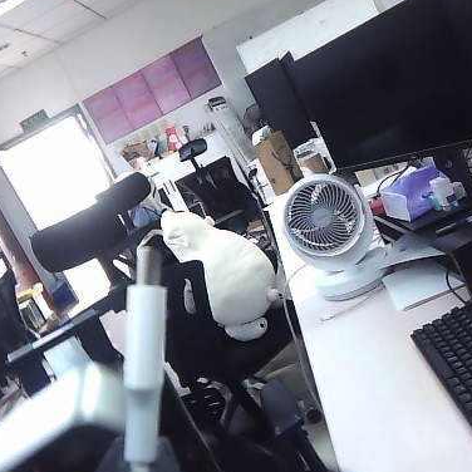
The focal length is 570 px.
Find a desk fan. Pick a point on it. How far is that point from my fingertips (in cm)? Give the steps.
Where the fingertips would meet: at (148, 450), depth ≈ 9.6 cm
Desk fan: at (327, 214), depth ≈ 144.7 cm
Forward = object depth - fingertip depth = 144.7 - 9.6 = 135.1 cm
Right of the fingertips ≈ 32.6 cm
Down from the fingertips ≈ -7.2 cm
Straight-line distance = √(forward² + right² + down²) = √(135.1² + 32.6² + (-7.2)²) = 139.2 cm
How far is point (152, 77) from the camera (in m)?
6.69
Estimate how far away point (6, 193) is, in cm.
694.0
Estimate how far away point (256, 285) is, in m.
2.34
